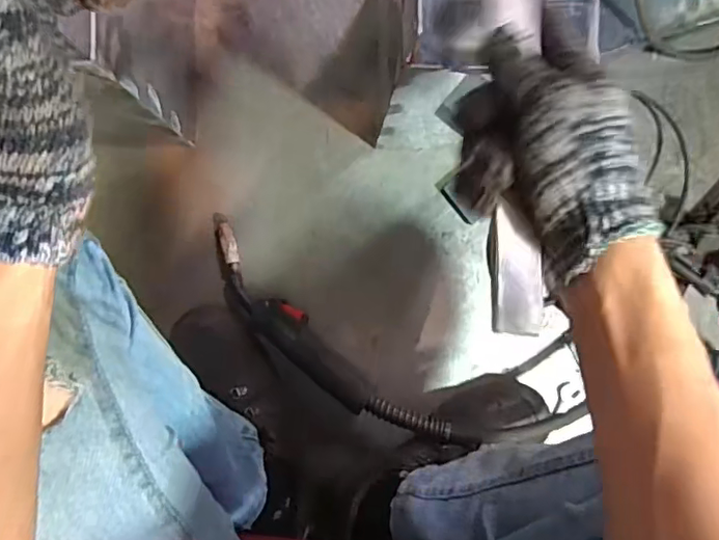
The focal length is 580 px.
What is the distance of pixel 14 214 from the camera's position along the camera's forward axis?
214 mm

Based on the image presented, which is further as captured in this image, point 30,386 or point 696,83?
point 696,83

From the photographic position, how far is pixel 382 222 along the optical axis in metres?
0.730

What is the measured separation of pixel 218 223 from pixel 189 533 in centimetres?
40.7

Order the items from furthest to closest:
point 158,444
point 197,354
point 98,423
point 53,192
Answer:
point 197,354, point 158,444, point 98,423, point 53,192

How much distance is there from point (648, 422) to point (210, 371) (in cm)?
47.4

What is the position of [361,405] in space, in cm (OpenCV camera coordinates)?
(0.2, 15.6, 67.0)

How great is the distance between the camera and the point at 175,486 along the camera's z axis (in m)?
0.383

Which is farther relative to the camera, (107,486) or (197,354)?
(197,354)

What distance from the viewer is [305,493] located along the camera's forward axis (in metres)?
0.718

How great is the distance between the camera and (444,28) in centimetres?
44.4

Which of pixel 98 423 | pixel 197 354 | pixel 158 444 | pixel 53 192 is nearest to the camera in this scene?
pixel 53 192

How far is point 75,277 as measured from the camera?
0.338m

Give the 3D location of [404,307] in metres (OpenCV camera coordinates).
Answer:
(0.057, 0.049, 0.744)

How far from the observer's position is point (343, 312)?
29.20 inches

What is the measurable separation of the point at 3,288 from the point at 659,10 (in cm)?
75.5

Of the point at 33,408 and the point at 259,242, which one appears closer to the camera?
the point at 33,408

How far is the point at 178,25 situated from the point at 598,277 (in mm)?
621

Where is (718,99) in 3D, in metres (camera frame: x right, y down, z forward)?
(0.473, -0.225, 0.766)

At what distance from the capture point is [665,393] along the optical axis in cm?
29.4

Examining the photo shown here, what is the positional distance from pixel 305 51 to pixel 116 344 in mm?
491

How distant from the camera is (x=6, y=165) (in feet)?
0.655

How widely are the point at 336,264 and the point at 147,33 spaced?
0.363 m
